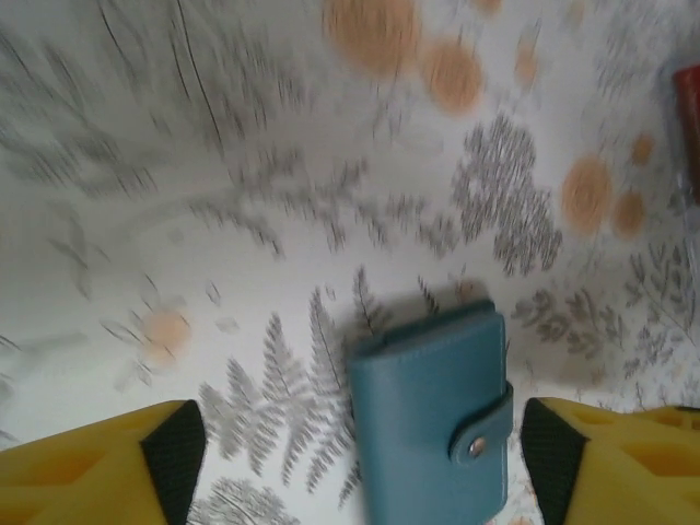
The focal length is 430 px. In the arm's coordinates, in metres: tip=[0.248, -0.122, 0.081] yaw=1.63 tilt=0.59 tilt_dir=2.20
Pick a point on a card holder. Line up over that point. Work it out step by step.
Card holder: pixel (431, 391)
Going straight down, the gripper lands at: (266, 336)
Error right in the image ~ 0.057 m
Error up in the image ~ -0.025 m
Image right, in the arm's axes = (cos(yaw), sin(yaw)) = (cos(1.63), sin(1.63)) = (-0.059, 0.998)
Image up, in the arm's axes = (-sin(yaw), cos(yaw)) = (-0.998, -0.059)
Move = error right * image right + error up * image up = 0.057 * (-0.059, 0.998) + (-0.025) * (-0.998, -0.059) = (0.022, 0.058) m
Goal = tip + move = (0.248, -0.122) + (0.022, 0.058) = (0.270, -0.064) m
Distance to move = sqrt(0.022**2 + 0.058**2) = 0.062 m
Lined up already (within 0.02 m)? 0.062 >= 0.02, so no
